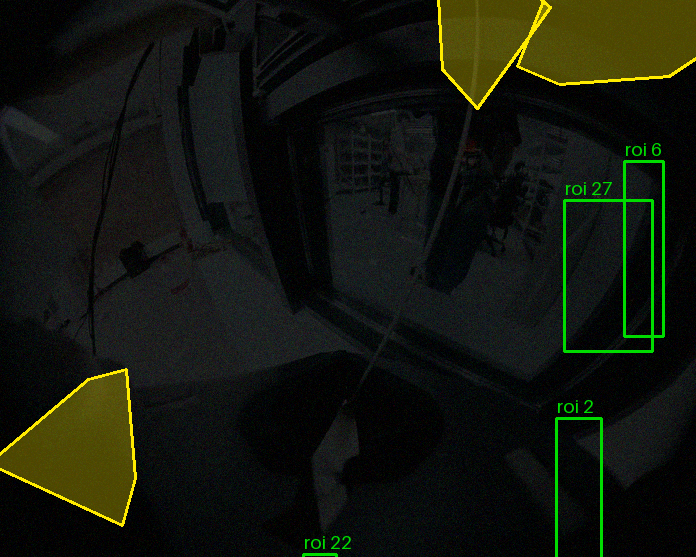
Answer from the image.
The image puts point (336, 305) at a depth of 26 inches.
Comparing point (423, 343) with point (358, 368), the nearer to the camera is point (358, 368).
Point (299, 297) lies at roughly 28 inches from the camera.
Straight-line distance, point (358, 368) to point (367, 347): 19 inches.
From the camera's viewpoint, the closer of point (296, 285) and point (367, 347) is point (367, 347).
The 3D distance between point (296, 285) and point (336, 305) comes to 7 inches.
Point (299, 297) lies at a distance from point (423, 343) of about 21 inches.
